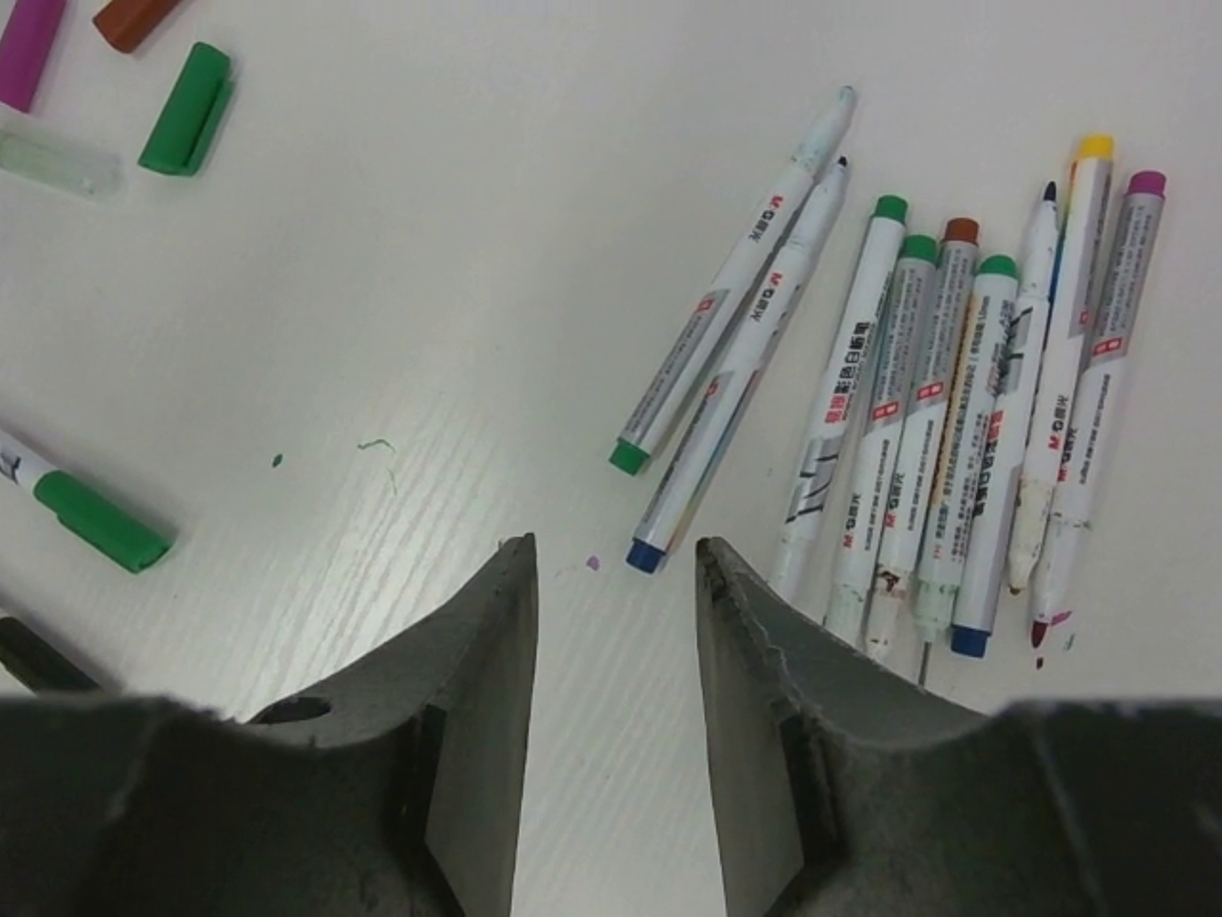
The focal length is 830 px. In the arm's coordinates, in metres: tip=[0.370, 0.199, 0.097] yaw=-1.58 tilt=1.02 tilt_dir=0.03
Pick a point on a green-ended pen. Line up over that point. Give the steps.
Green-ended pen: at (119, 535)
Where the gripper would land: (634, 559)
Gap right in the picture ≈ -0.149 m
Gap up in the picture ≈ 0.007 m
Picture right, in the arm's axes = (cos(yaw), sin(yaw)) = (cos(-1.58), sin(-1.58)) = (-0.009, -1.000)
Picture up, in the arm's axes = (-sin(yaw), cos(yaw)) = (1.000, -0.009)
Move = gap right × picture right + gap up × picture up = -0.149 × (-0.009, -1.000) + 0.007 × (1.000, -0.009) = (0.008, 0.149) m
Target = tip + move = (0.370, 0.199) + (0.008, 0.149) = (0.378, 0.348) m
Distance to move = √(0.008² + 0.149²) = 0.149 m
Already lined up (within 0.02 m)? 0.149 ≥ 0.02, so no
